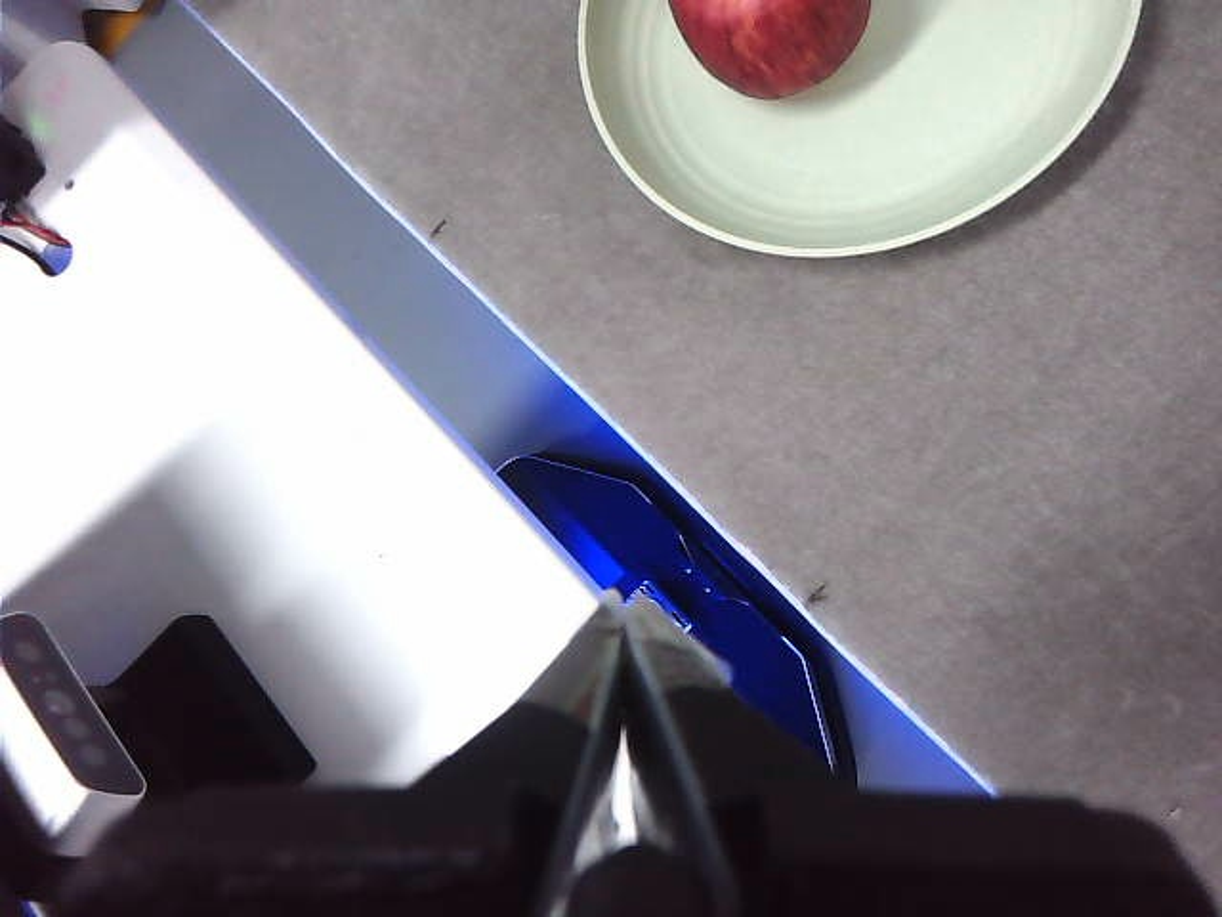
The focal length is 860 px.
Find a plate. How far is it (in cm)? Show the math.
Position in the image: (957, 100)
Opposite edges: (598, 128), (1081, 128)
Apparent size = 1081 − 598 = 483 px
Actual size ≈ 17.3 cm
Depth = focal length × actual size ÷ apparent size = 860 × 17.3 ÷ 483 = 30.8 cm
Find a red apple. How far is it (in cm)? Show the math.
Position in the image: (770, 48)
Opposite edges: (692, 49), (852, 49)
Apparent size = 852 − 692 = 160 px
Actual size ≈ 5.7 cm
Depth = focal length × actual size ÷ apparent size = 860 × 5.7 ÷ 160 = 30.6 cm
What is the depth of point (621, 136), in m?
0.34
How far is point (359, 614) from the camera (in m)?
0.35
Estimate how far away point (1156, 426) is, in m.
0.29
